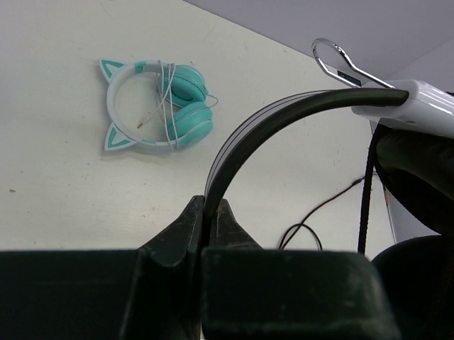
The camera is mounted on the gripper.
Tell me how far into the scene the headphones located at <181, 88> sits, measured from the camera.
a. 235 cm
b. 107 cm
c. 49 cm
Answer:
c
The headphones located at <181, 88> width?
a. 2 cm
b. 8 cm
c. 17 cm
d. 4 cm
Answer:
c
